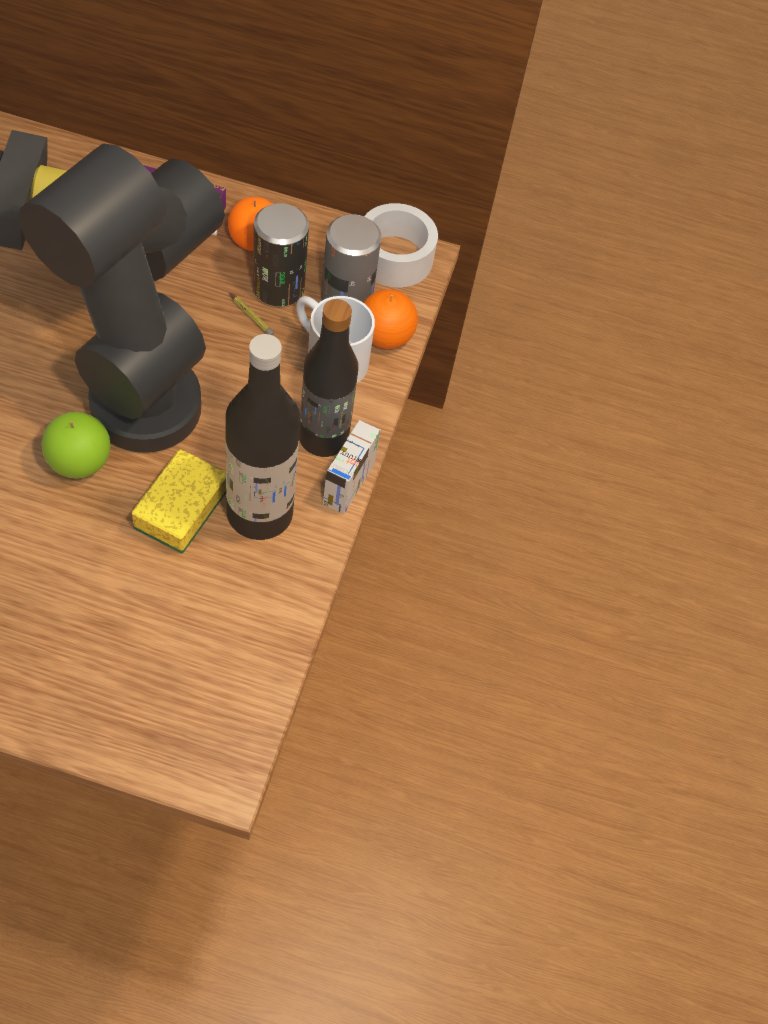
How long would a straight line from the bottle at 261,447 to the point at 236,323 be?

0.36 meters

Along the viewing direction, how far away is the box at 351,466?

1.39 meters

What's the range from the camera to the point at 544,114?

2.87 meters

Am I right that the can at 280,254 is closer to the camera than the bottle at 261,447, or not?

No

camera to the point at 457,611 longer than camera to the point at 288,481?

Yes

Tell me the distance between the can at 280,254 and the box at 351,466.

0.29 meters

